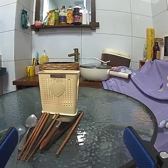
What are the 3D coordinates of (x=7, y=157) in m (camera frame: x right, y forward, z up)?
(-0.056, 0.075, -0.056)

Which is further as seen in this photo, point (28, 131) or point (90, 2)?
point (90, 2)

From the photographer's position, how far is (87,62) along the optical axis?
1.477 meters

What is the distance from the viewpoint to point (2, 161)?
6.6cm

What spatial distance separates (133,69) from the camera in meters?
1.479

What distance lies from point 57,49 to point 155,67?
3.470ft

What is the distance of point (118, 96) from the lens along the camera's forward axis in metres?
0.706

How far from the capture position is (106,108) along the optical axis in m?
0.539

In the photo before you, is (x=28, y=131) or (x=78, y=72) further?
(x=78, y=72)

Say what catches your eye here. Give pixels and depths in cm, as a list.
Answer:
- counter (112, 122): 42.6 cm
- wood-handled spoon (52, 133): 32.0 cm
- perforated cream holder (58, 92): 44.3 cm

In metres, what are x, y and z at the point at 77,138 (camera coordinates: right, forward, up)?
(-0.017, 0.330, -0.146)

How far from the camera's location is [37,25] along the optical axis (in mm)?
1306

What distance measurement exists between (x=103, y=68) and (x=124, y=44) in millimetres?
593

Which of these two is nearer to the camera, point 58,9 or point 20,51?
point 20,51

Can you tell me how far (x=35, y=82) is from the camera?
105.5cm

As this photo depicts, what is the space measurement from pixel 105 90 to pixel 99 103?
23.8 cm

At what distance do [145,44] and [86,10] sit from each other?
79.7 cm

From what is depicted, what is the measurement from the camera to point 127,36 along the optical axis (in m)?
1.404
